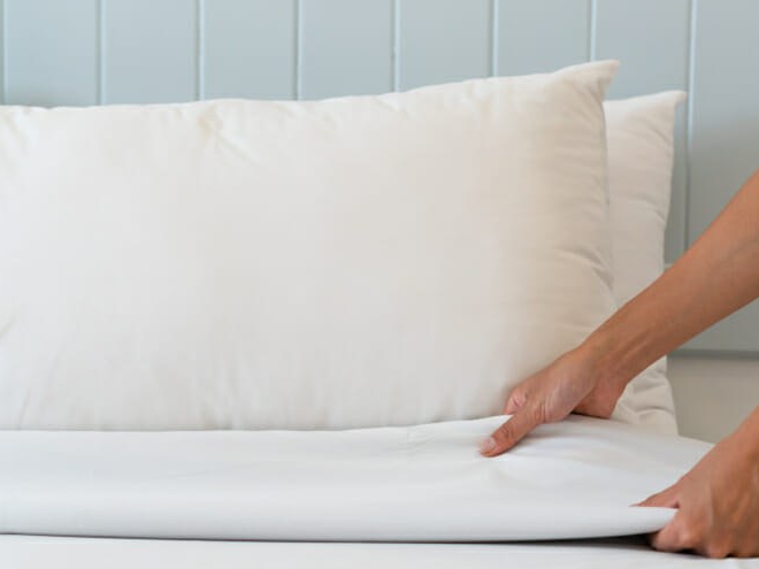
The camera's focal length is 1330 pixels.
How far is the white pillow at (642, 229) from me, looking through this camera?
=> Approximately 136.2cm
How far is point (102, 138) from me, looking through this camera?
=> Approximately 115.5cm
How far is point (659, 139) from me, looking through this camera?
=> Approximately 139.8cm
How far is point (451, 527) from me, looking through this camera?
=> Approximately 84.5cm
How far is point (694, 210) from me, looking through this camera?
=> Approximately 149.8cm
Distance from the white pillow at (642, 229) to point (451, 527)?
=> Approximately 59.2cm
